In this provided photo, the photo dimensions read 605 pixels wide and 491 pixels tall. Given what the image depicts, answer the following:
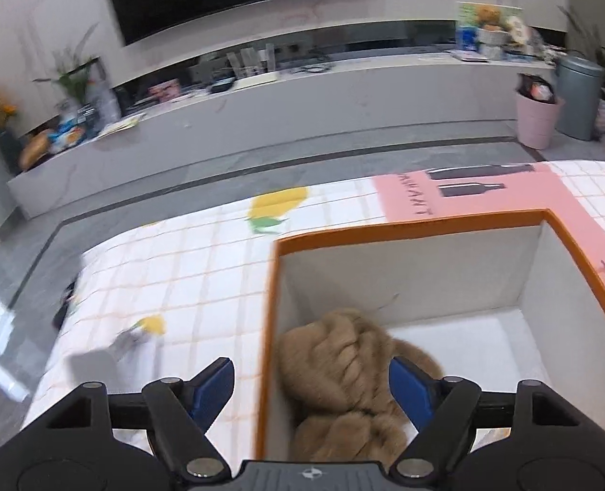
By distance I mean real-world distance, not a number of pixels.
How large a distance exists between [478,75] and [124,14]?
1676 mm

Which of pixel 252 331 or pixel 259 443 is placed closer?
pixel 259 443

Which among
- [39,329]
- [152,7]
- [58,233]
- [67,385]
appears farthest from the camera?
[58,233]

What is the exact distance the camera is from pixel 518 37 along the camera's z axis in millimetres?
1362

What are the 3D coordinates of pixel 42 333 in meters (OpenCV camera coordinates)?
(-0.939, 0.291, 1.011)

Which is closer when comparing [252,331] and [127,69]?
[252,331]

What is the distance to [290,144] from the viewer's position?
64.45 inches

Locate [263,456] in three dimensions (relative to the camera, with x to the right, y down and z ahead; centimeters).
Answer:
(-1.9, 10.0, 14.9)

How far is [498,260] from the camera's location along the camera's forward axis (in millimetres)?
259

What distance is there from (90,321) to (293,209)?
308 millimetres

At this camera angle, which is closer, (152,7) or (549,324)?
(549,324)

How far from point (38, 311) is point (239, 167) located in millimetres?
1052

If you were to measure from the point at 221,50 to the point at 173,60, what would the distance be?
0.823 ft

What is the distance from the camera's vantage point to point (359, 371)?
0.22 metres

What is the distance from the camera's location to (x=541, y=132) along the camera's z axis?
1.21 metres

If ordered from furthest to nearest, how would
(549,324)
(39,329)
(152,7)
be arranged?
(152,7) → (39,329) → (549,324)

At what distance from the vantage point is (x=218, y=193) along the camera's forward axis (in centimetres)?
142.2

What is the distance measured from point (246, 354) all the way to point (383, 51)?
1.72 metres

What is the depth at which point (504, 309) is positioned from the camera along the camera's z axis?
295mm

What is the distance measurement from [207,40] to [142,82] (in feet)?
1.41

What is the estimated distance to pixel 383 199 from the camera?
0.45 meters

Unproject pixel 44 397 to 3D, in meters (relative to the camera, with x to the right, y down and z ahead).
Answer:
(-0.312, 0.171, 0.317)

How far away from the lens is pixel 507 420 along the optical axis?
2.93 inches
